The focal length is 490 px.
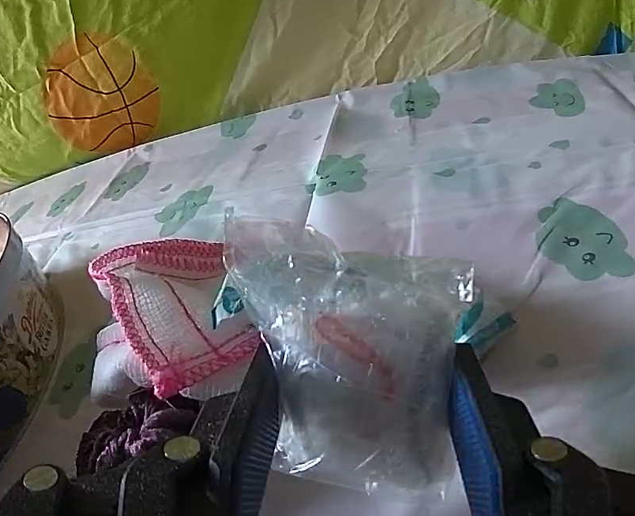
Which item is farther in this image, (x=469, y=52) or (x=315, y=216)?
(x=469, y=52)

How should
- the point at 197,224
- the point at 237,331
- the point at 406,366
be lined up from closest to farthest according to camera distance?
the point at 406,366 → the point at 237,331 → the point at 197,224

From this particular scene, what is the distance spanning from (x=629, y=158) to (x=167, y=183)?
368mm

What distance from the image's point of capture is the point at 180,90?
1.521ft

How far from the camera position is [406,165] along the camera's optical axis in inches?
12.21

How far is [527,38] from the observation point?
15.15 inches

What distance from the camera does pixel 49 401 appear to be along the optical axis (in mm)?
236

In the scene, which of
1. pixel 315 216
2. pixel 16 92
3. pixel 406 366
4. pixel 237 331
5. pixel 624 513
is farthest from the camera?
pixel 16 92

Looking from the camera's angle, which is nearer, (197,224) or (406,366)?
(406,366)

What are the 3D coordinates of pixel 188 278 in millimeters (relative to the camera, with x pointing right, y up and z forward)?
(-60, -10, 222)

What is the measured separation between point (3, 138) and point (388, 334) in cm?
59.5

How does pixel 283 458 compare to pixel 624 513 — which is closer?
pixel 624 513

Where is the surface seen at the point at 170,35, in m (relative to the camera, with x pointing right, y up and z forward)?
(-0.144, 0.210, 0.415)

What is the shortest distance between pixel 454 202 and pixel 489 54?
0.228 metres

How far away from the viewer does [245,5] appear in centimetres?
39.7

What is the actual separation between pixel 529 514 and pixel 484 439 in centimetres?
1.8

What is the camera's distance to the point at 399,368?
0.104 meters

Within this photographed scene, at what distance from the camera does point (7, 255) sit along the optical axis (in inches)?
9.67

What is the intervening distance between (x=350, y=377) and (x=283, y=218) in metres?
0.210

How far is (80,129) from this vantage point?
491 mm

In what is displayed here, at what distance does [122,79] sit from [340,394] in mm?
450

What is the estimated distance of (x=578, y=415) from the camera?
0.476 feet

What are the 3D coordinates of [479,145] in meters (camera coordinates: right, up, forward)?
(0.107, 0.075, 0.306)
